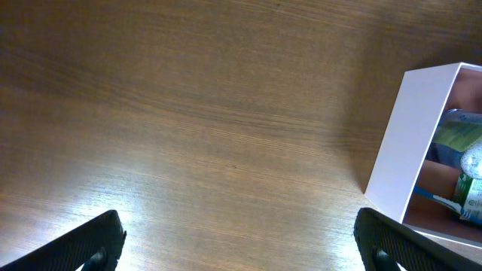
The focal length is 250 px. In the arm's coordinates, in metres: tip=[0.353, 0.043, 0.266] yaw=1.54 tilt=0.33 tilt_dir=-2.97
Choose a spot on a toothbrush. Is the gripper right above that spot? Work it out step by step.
Toothbrush: pixel (454, 206)
Spot straight below the gripper: (254, 135)
Error right in the image ≈ 0.290 m
Error up in the image ≈ -0.095 m
Image right, in the arm's axes = (cos(yaw), sin(yaw)) = (cos(1.54), sin(1.54)) = (0.031, 1.000)
Image up, in the arm's axes = (-sin(yaw), cos(yaw)) = (-1.000, 0.031)
Move = error right · image right + error up · image up = 0.290 · (0.031, 1.000) + (-0.095) · (-1.000, 0.031) = (0.104, 0.287) m
Goal = tip + move = (0.353, 0.043) + (0.104, 0.287) = (0.457, 0.330) m
Length of the move = √(0.104² + 0.287²) = 0.305 m
Lined up (within 0.02 m)? 0.305 ≥ 0.02, so no
